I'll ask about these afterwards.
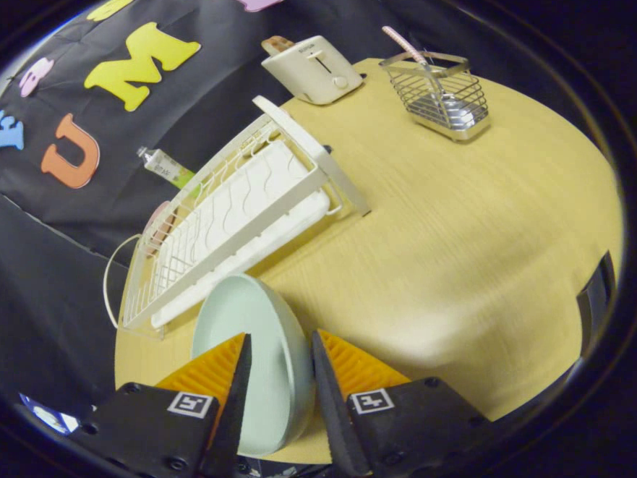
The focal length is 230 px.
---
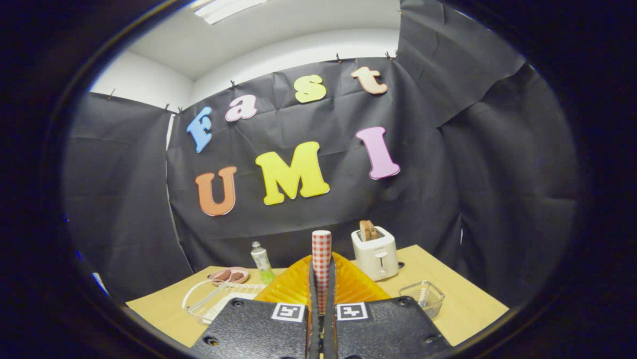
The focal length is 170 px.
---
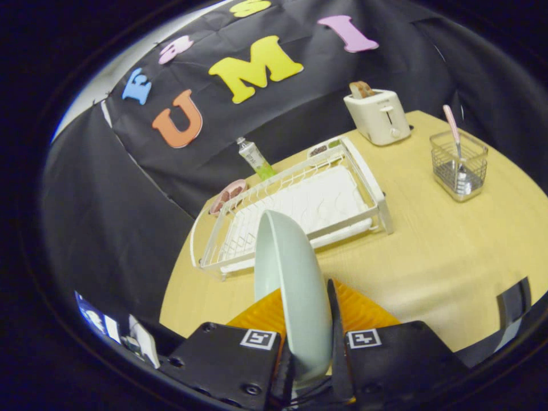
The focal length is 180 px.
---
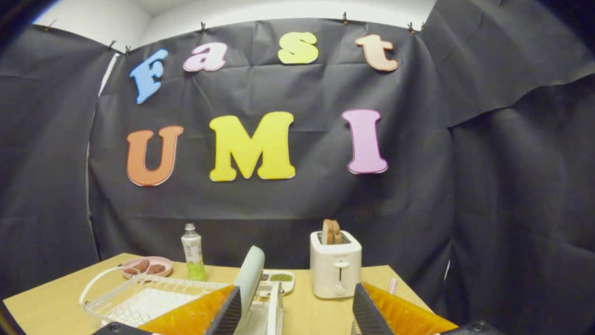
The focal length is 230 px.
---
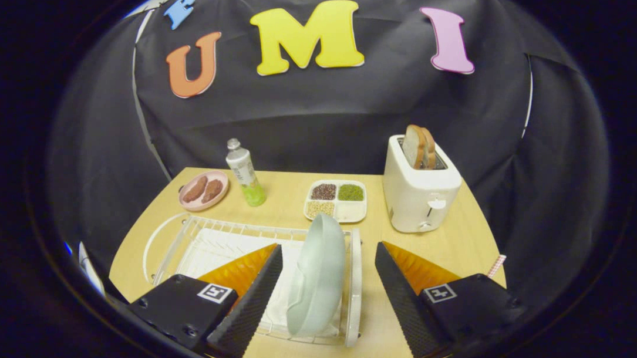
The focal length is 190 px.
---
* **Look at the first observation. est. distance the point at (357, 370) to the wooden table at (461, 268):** 4.2 inches
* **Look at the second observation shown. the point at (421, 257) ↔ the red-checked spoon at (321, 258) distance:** 24.8 inches
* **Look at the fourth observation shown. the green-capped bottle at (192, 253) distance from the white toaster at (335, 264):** 16.7 inches
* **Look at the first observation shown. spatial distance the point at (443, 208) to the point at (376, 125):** 7.9 inches
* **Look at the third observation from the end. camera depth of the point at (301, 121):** 28.1 inches
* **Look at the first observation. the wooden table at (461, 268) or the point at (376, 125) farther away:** the point at (376, 125)
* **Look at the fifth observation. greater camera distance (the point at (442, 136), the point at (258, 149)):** the point at (258, 149)
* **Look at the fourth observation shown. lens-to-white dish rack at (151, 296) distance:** 16.5 inches
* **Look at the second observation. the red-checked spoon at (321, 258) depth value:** 4.1 inches
